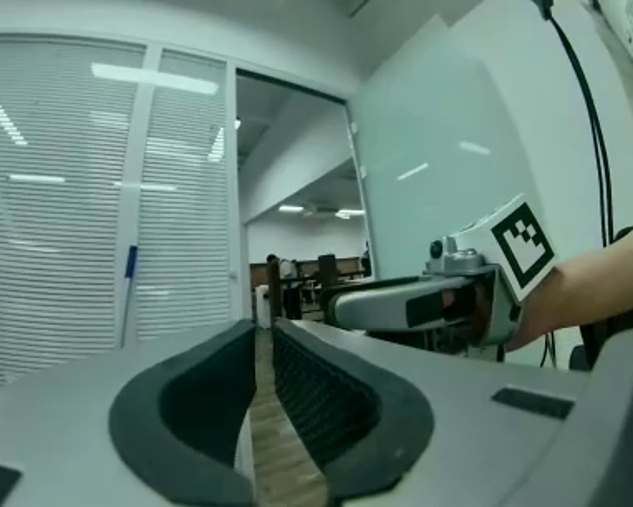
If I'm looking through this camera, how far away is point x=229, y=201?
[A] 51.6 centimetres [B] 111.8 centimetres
B
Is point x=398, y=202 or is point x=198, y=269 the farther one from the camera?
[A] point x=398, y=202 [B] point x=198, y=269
A
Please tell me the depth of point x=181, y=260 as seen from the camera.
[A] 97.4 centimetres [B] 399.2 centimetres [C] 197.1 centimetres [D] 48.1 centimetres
A
